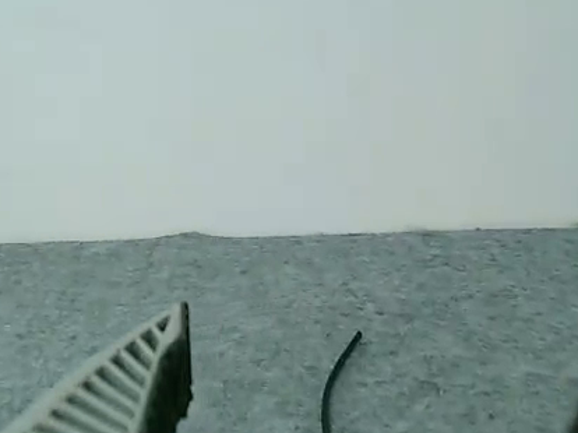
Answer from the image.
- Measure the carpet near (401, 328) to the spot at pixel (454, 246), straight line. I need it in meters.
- approximately 0.110 m
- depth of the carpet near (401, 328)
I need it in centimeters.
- approximately 39.4 cm
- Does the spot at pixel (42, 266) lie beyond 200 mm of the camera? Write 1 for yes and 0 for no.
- 1
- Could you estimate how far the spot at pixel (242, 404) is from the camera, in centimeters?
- approximately 34.5 cm
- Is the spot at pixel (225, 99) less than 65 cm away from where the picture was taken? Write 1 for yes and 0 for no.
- 1
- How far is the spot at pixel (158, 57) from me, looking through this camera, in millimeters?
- approximately 446 mm
